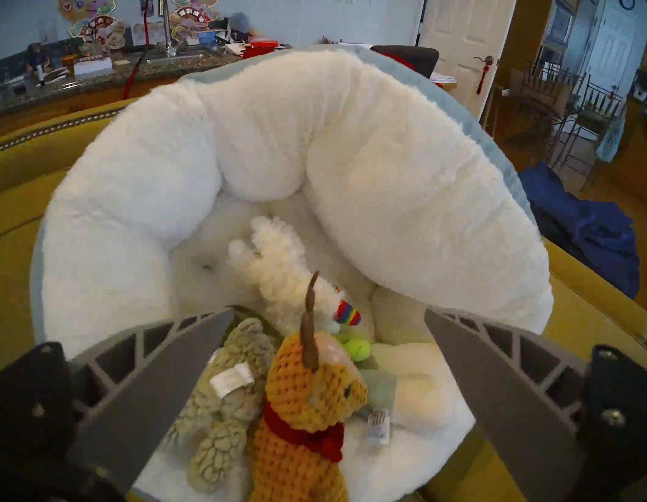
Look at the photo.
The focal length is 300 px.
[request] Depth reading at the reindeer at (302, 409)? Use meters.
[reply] The z-distance from the camera to the reindeer at (302, 409) is 0.186 m.
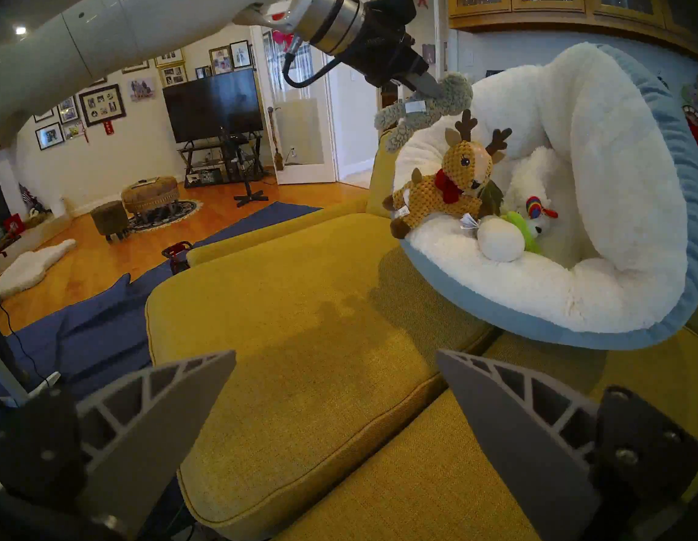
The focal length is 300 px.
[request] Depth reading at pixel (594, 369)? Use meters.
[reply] The z-distance from the camera to pixel (594, 369) is 0.335 m.
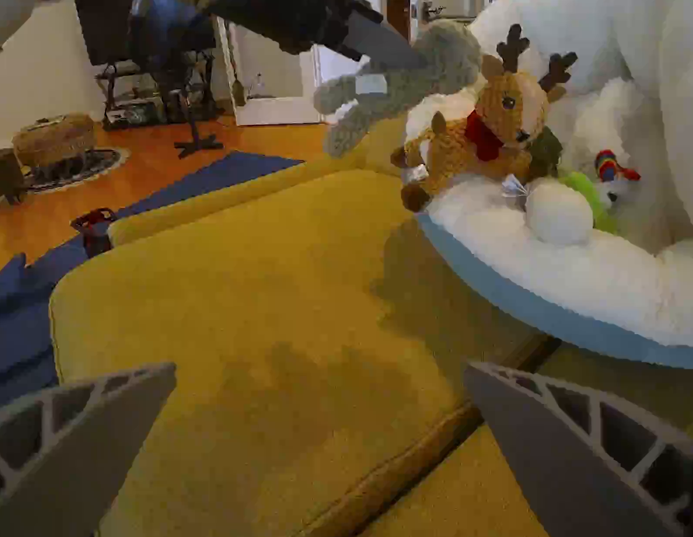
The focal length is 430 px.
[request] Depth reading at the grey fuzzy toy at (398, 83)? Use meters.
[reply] The z-distance from the camera to the grey fuzzy toy at (398, 83) is 0.332 m.
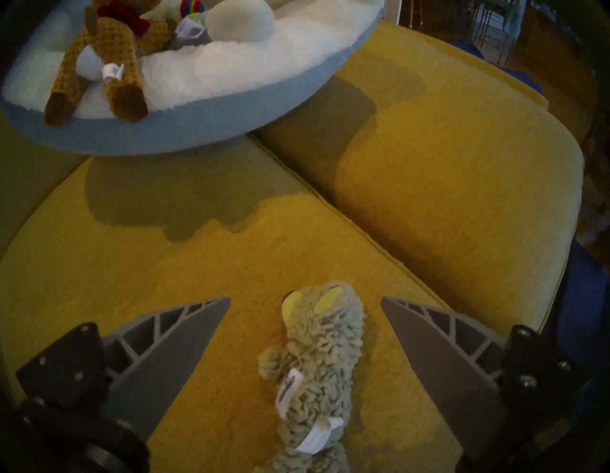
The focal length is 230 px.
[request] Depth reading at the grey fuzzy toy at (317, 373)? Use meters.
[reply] The z-distance from the camera to the grey fuzzy toy at (317, 373) is 0.127 m.
